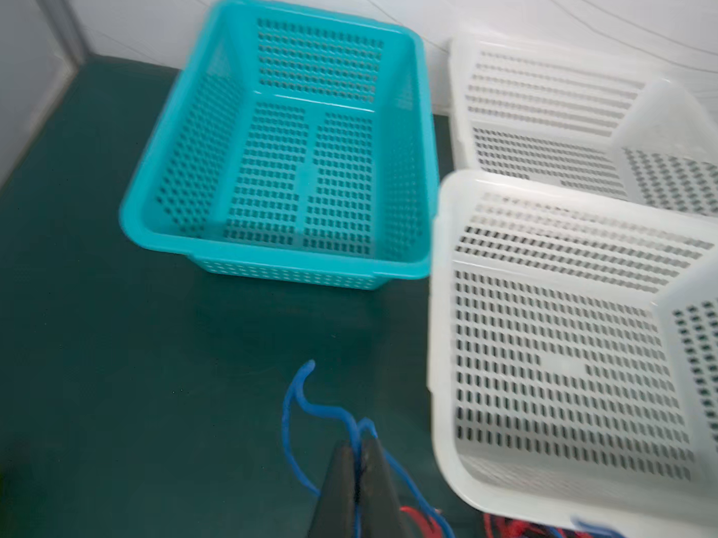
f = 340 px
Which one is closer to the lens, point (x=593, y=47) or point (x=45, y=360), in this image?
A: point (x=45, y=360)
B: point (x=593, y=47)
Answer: A
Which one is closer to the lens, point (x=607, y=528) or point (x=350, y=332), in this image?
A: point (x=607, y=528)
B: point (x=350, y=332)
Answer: A
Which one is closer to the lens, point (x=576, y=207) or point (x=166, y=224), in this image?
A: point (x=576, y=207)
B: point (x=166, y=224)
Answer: B
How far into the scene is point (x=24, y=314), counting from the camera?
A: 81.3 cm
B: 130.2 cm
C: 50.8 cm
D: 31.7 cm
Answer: D
